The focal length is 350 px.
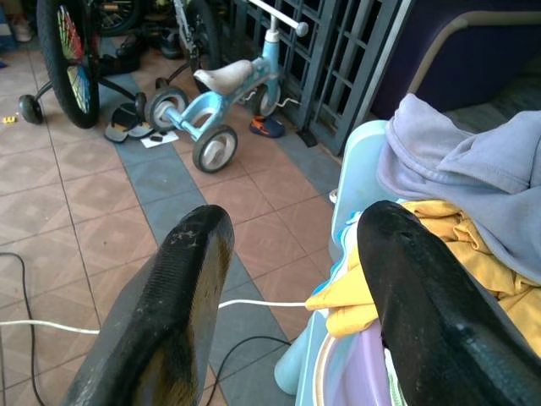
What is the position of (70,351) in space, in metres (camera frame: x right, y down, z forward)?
(-0.467, 0.340, 0.781)

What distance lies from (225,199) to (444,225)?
881mm

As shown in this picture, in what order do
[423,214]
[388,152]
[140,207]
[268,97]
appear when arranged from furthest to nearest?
[268,97] > [140,207] > [388,152] > [423,214]

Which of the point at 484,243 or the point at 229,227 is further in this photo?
the point at 484,243

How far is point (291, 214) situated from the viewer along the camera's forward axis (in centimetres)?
110.2

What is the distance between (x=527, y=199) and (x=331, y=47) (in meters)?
1.08

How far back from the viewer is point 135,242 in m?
0.97

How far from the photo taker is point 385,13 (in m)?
0.99

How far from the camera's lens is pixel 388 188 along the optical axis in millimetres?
346

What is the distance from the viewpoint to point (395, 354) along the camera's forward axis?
0.08 m

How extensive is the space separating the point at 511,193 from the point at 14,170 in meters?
1.28

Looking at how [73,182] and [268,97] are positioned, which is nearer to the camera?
[73,182]

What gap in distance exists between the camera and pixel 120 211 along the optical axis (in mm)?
1026

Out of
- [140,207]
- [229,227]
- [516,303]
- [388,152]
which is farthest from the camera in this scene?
[140,207]

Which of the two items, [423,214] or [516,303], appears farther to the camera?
[423,214]

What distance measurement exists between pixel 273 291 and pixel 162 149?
0.65 m

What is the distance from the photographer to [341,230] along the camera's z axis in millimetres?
436

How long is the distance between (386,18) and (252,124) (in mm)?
581

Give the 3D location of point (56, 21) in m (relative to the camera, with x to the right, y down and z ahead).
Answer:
(-0.616, -0.517, 0.959)

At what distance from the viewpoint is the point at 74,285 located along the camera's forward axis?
875 millimetres

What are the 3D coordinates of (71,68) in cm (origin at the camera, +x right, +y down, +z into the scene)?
(-66.8, -45.0, 111.9)

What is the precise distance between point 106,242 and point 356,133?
32.54 inches

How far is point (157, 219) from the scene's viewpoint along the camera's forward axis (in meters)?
1.02
